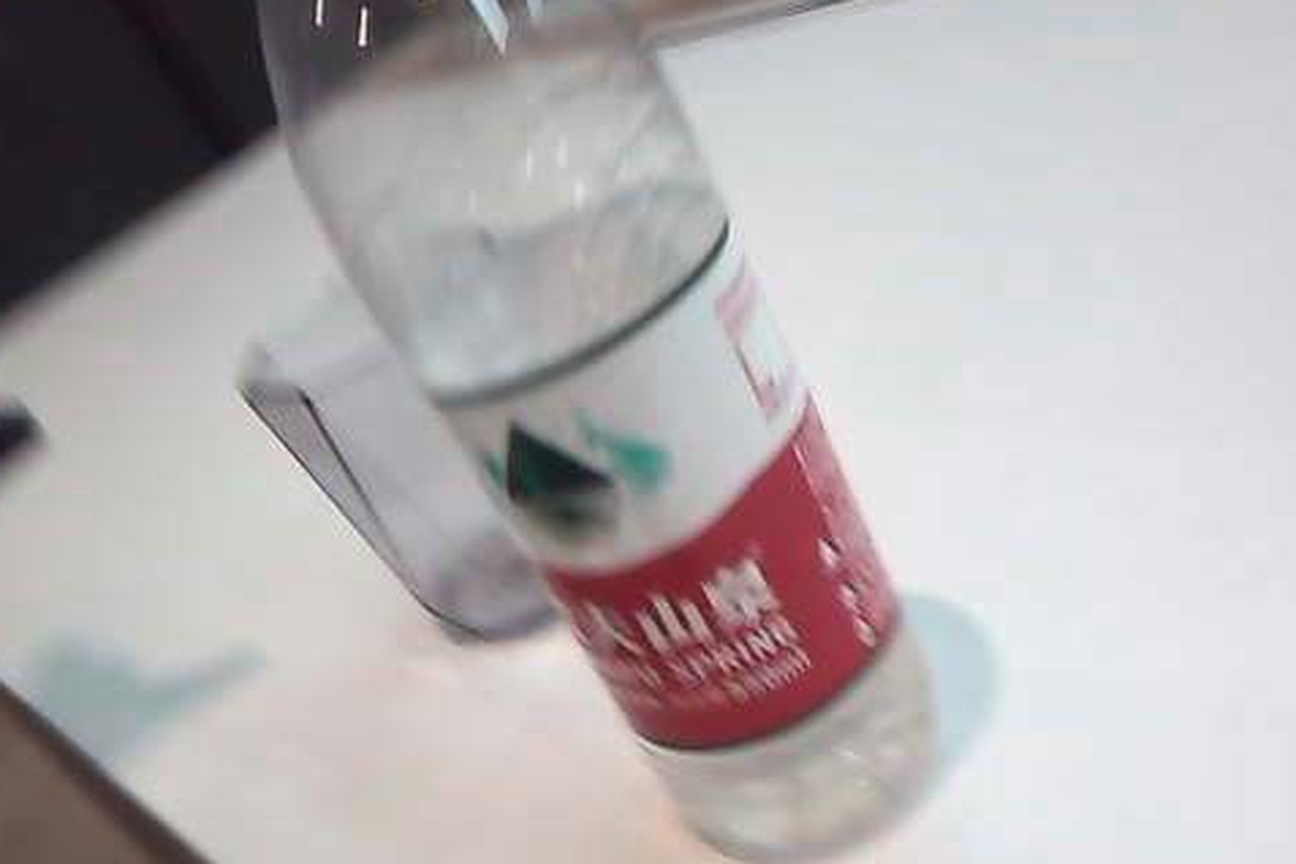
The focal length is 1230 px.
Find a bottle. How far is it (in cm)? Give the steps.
Pixel: (517, 205)
Endpoints: (441, 412), (742, 256)
Size in the image = sqrt((742 - 441)^2 + (412 - 256)^2) = 339 px
Actual size: about 5.7 cm
Distance from the camera = focal length * actual size / size in the image = 1230 * 5.7 / 339 = 20.7 cm
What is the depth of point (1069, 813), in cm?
24.1
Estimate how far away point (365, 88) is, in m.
0.193
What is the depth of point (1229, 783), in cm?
23.2
